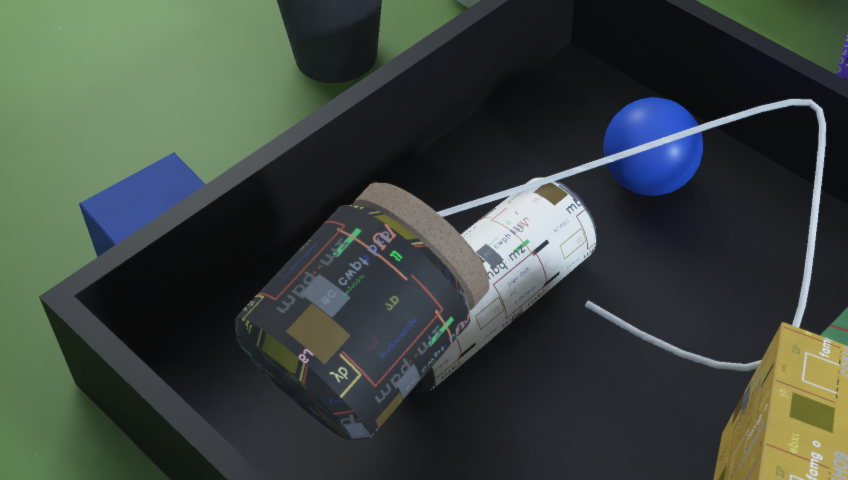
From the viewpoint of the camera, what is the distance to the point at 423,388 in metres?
0.635

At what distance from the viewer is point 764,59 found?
2.352 ft

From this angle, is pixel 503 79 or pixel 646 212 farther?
pixel 503 79

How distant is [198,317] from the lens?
69.2 cm

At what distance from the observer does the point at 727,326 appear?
67.8 cm

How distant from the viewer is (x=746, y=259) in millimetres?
708

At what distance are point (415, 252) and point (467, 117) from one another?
25.8 centimetres

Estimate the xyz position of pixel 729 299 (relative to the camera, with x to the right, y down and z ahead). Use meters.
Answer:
(0.168, 0.033, 0.690)

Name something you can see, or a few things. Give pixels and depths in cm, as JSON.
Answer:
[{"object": "jar", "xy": [364, 309], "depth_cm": 53.9}]

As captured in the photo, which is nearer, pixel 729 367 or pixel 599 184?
pixel 729 367

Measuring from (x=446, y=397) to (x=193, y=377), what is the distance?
135 millimetres

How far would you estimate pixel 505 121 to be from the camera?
78.7cm

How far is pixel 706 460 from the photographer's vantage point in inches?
24.59

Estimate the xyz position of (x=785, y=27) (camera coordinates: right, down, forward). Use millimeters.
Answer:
(242, -142, 843)

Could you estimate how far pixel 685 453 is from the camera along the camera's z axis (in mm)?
627

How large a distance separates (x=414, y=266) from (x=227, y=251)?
17.1 centimetres

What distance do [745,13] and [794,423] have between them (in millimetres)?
423

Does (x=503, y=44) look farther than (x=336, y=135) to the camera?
Yes
